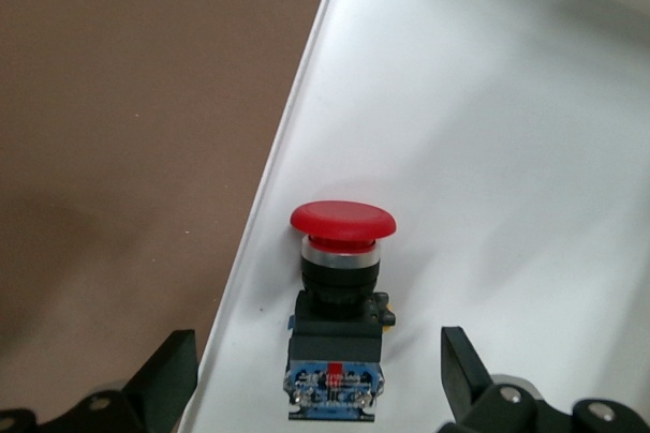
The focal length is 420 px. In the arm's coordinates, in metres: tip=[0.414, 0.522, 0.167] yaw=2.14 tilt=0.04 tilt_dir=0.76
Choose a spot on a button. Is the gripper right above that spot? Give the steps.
Button: pixel (338, 300)
Going straight down, the gripper lands at: (318, 334)
Error right in the picture ≈ 0.008 m
Error up in the picture ≈ 0.018 m
Picture right, in the arm's axes = (cos(yaw), sin(yaw)) = (cos(2.14), sin(2.14)) = (-0.539, 0.842)
Picture up, in the arm's axes = (-sin(yaw), cos(yaw)) = (-0.842, -0.539)
Move = error right · picture right + error up · picture up = 0.008 · (-0.539, 0.842) + 0.018 · (-0.842, -0.539) = (-0.019, -0.003) m
Goal = tip + move = (0.414, 0.522) + (-0.019, -0.003) = (0.395, 0.519) m
Length of the move = √((-0.019)² + (-0.003)²) = 0.019 m
Lined up (within 0.02 m)? 0.019 < 0.02, so yes
